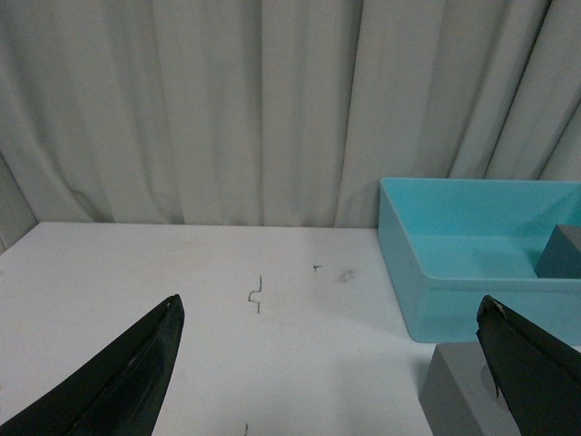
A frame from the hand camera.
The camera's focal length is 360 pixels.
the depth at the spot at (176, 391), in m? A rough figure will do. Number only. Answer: 0.36
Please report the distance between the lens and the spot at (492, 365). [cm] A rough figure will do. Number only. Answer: 9
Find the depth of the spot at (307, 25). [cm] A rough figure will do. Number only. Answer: 43
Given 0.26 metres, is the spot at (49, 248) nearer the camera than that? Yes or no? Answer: No.
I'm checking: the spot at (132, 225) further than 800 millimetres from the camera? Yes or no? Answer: No.
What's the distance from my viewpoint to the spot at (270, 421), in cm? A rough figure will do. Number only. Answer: 33
